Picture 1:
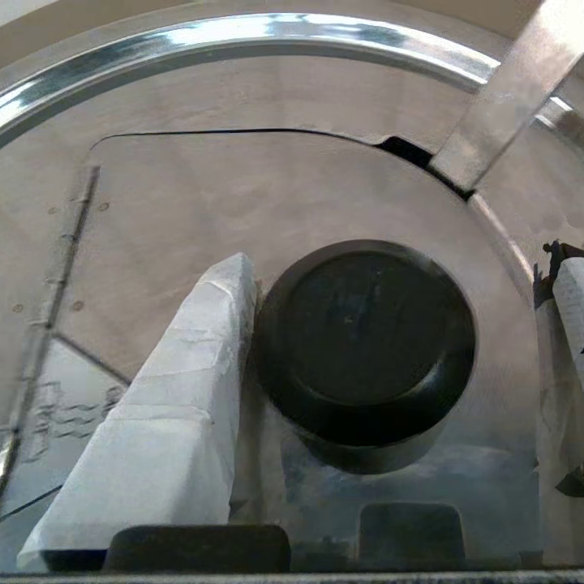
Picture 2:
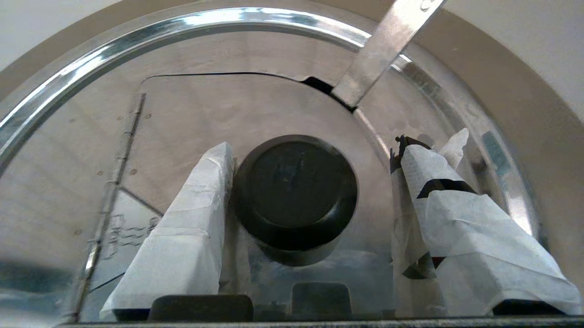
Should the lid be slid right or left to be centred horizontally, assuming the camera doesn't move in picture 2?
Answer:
right
